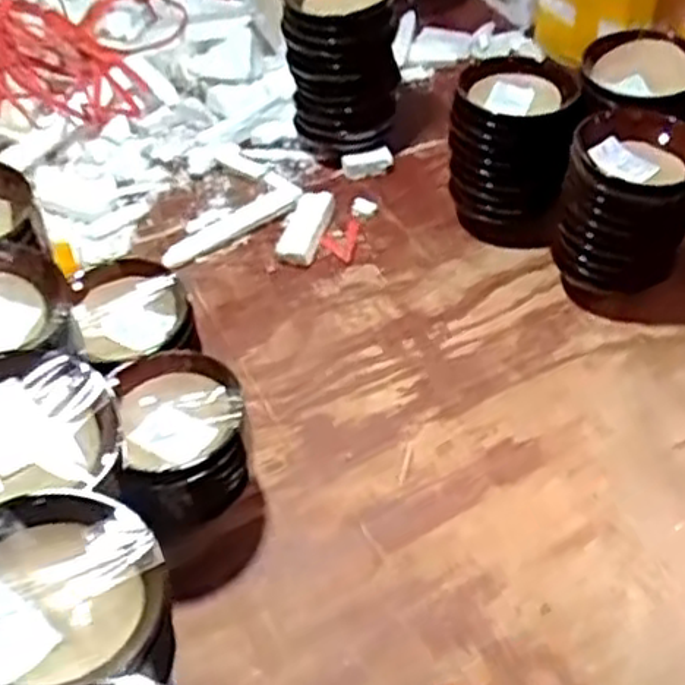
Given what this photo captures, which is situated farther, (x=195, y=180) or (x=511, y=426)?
(x=195, y=180)

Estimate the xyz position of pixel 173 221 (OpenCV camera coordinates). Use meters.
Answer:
(-0.225, -0.160, 1.231)

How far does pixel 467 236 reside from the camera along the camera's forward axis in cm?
120.4

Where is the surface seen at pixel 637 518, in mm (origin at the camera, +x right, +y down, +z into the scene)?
(283, 169, 872)

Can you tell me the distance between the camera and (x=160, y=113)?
4.583ft

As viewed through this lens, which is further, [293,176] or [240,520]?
[293,176]

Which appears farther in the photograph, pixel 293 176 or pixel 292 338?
pixel 293 176

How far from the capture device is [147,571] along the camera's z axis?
586mm

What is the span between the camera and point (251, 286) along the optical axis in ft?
3.710

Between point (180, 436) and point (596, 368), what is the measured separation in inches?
18.62

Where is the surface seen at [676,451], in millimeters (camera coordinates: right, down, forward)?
(341, 111, 929)

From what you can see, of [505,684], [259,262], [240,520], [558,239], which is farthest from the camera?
[259,262]

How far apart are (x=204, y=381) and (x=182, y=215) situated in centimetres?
46.1

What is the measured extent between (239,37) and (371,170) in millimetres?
338

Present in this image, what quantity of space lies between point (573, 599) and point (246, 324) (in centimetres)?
49.3

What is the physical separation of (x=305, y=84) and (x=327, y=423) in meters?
0.532

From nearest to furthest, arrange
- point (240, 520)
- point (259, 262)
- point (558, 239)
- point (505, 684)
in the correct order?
point (505, 684) < point (240, 520) < point (558, 239) < point (259, 262)

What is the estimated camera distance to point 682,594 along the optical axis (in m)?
0.810

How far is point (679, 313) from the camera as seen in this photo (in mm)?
1083

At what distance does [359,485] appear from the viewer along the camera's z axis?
91.0 centimetres

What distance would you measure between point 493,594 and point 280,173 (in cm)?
70.9

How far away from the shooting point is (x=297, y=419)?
0.973m

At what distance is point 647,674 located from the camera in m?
0.761
